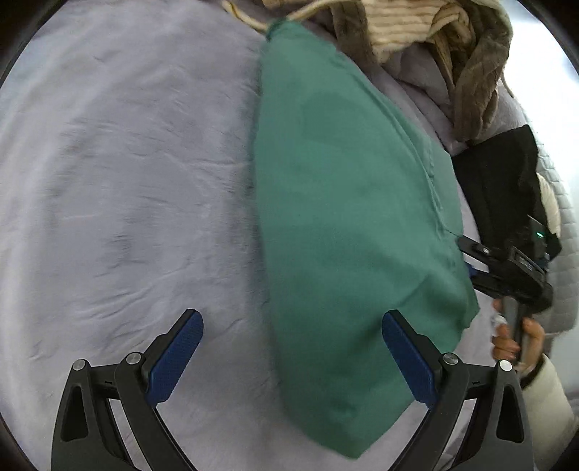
**Question:** What depth would a depth sensor at the camera report for point column 198, row 207?
**Answer:** Looks like 10.5cm.

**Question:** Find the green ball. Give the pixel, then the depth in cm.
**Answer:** I can't tell, because I don't see any green ball.

**Question:** Point to the folded green garment, then give the depth in cm.
**Answer:** column 344, row 217, 12.2cm

**Question:** At what distance from the camera does the lavender bed cover at pixel column 126, row 180 appear?
**Answer:** It's roughly 8.7cm from the lens.

